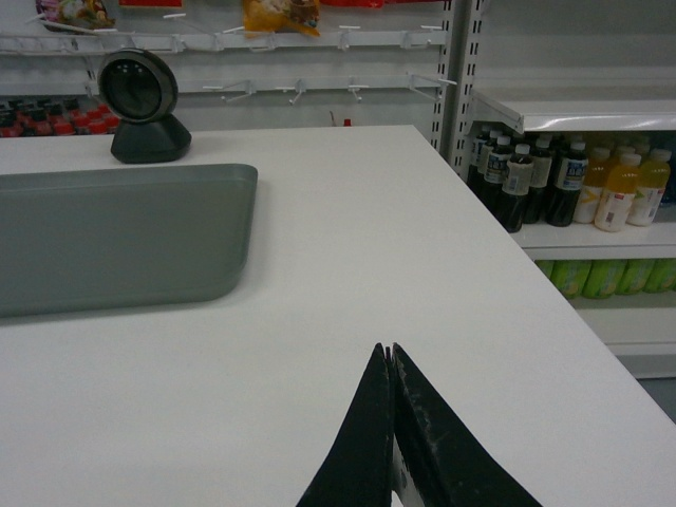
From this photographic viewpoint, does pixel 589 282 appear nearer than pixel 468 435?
No

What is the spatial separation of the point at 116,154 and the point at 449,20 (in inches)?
35.28

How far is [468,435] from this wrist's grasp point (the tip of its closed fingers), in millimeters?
33

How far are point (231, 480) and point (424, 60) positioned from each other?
3.754ft

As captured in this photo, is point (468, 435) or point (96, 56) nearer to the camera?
point (468, 435)

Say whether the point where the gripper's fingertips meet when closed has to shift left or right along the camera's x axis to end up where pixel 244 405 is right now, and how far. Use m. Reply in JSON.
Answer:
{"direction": "left", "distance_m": 0.063}

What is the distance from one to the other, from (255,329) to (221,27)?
100.4cm

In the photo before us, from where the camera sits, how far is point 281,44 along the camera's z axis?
104.6cm

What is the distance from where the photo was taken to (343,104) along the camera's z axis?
1154mm

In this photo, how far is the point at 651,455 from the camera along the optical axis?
0.197 metres

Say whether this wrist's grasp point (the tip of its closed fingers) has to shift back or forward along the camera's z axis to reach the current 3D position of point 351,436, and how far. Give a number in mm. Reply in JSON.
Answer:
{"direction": "back", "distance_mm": 31}

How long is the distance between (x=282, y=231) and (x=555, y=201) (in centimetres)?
89.7

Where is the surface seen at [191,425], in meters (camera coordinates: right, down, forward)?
(-0.079, 0.085, 0.215)

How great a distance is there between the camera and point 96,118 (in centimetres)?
98.5

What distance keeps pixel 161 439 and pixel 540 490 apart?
18.0 centimetres

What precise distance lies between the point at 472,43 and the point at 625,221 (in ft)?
1.960

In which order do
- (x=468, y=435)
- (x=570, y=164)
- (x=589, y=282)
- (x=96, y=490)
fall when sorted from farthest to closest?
(x=589, y=282) → (x=570, y=164) → (x=96, y=490) → (x=468, y=435)

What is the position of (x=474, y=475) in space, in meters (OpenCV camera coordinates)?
(0.020, 0.033, 0.063)

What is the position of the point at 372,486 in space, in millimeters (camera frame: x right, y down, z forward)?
(4, 33, 61)

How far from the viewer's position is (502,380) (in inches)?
9.38

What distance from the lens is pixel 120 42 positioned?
3.371 feet

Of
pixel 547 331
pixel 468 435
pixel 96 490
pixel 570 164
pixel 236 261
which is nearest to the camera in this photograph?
pixel 468 435

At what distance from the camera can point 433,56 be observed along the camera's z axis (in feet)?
3.632

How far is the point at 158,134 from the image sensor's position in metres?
0.561

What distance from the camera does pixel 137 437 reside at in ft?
0.686

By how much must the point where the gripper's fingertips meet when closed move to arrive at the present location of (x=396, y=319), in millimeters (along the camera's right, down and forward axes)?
(26, 18, 185)

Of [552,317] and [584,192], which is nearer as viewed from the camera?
[552,317]
